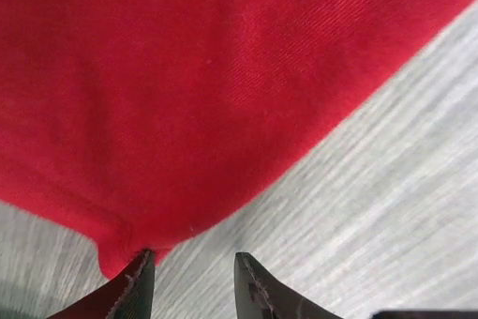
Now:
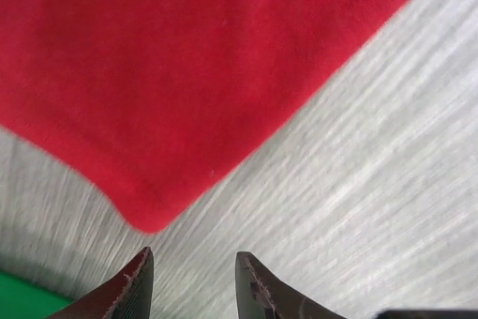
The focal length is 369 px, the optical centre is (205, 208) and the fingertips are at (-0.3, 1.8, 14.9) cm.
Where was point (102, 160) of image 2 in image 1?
[74, 210]
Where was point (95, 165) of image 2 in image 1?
[66, 216]
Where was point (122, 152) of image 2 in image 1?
[98, 201]
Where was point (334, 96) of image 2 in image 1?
[336, 136]
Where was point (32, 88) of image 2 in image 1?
out of view
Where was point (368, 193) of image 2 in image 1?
[376, 234]
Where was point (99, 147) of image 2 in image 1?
[72, 197]
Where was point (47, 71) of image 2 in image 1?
[2, 124]
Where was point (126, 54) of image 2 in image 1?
[95, 100]
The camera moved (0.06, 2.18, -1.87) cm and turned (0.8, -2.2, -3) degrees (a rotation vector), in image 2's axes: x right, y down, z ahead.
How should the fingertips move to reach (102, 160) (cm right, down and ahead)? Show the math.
In image 1: (74, 210)
Lens distortion: small
Corrected for the turn = (74, 210) rotated by (-0.8, 2.2, 3) degrees = (90, 209)
Disparity in y = 209 − 160 = 49 px
Pixels from centre = 209 − 208 = 1 px
Depth = (focal length × move down − pixels from centre × move ahead) ÷ disparity = (369 × 2.18 − 1 × (-1.87)) ÷ 49 = (804.42 − (-1.87)) ÷ 49 = 806.29 ÷ 49 = 16.5 cm
Right of the camera = (x − centre x) × depth ÷ focal length = (102 − 205) × 16.5 ÷ 369 = -4.6 cm
Down from the camera = (y − centre y) × depth ÷ focal length = (160 − 208) × 16.5 ÷ 369 = -2.1 cm
From the fingertips = (right, down, depth) − fingertips = (-4.6, -2.1, 16.5) − (-0.3, 1.8, 14.9) = (-4.3, -3.9, 1.6) cm
Would closing now pinch that exact spot? no
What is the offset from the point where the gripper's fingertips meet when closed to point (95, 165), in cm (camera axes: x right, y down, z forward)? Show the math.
In image 1: (66, 216)
Lens distortion: small
Corrected for the turn = (66, 216) rotated by (-0.8, 2.2, 3) degrees = (82, 214)
Disparity in y = 214 − 165 = 49 px
Pixels from centre = 214 − 208 = 6 px
Depth = (focal length × move down − pixels from centre × move ahead) ÷ disparity = (369 × 2.18 − 6 × (-1.87)) ÷ 49 = (804.42 − (-11.22)) ÷ 49 = 815.64 ÷ 49 = 16.6 cm
Right of the camera = (x − centre x) × depth ÷ focal length = (95 − 205) × 16.6 ÷ 369 = -4.9 cm
Down from the camera = (y − centre y) × depth ÷ focal length = (165 − 208) × 16.6 ÷ 369 = -1.9 cm
From the fingertips = (right, down, depth) − fingertips = (-4.9, -1.9, 16.6) − (-0.3, 1.8, 14.9) = (-4.6, -3.7, 1.7) cm
Would closing now pinch that exact spot? no
